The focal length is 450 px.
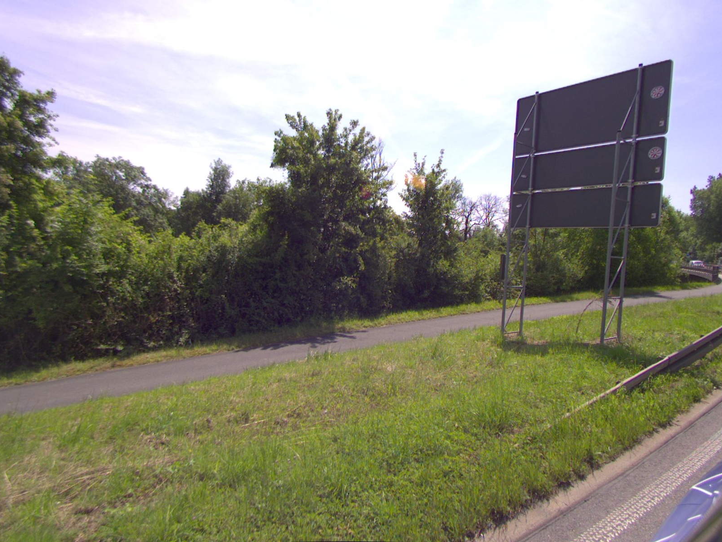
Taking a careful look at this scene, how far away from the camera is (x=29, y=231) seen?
9.97m

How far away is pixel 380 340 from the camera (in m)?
11.2

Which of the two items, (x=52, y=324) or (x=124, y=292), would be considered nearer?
(x=52, y=324)

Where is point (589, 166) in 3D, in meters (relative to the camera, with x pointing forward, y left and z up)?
(9.08, -4.56, 2.01)

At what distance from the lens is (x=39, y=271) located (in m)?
9.66

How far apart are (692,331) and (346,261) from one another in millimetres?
9217

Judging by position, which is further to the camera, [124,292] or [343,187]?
[343,187]

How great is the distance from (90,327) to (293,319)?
5051mm

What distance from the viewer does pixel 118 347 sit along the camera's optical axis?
448 inches

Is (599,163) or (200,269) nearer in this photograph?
(599,163)

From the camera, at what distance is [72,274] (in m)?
9.81

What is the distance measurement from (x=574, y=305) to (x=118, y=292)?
15.3 meters

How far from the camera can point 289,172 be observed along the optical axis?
1600 cm

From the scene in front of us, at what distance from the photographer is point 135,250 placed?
11.9 meters

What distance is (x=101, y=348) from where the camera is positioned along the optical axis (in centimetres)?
941

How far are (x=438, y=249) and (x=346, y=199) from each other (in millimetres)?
4171

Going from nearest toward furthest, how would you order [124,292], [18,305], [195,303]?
1. [18,305]
2. [124,292]
3. [195,303]

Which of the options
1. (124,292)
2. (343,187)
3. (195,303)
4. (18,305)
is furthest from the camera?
(343,187)

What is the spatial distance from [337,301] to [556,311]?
25.1 ft

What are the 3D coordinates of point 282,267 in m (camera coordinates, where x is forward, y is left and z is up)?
(13.07, 2.32, 0.09)

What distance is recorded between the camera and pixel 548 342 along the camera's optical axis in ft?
27.8

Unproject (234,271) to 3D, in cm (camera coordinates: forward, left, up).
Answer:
(1241, 352, -1)

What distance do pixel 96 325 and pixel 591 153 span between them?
11.4 m
